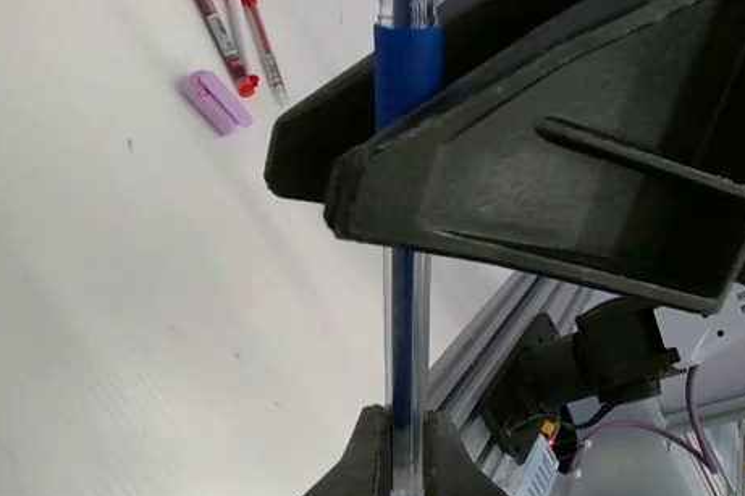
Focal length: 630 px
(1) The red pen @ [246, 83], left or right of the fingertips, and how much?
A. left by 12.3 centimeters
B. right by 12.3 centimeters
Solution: A
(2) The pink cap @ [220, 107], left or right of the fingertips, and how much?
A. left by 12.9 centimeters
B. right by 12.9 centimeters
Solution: A
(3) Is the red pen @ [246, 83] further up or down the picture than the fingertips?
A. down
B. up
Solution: B
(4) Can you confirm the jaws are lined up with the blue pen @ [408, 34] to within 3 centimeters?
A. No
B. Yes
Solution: A
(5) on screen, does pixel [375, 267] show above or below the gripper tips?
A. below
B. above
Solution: B
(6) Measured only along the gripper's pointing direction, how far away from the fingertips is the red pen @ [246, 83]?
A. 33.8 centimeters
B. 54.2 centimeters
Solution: A
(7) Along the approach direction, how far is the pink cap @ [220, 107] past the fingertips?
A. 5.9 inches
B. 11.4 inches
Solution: B
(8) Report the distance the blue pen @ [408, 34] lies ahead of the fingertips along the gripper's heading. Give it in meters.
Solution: 0.018 meters
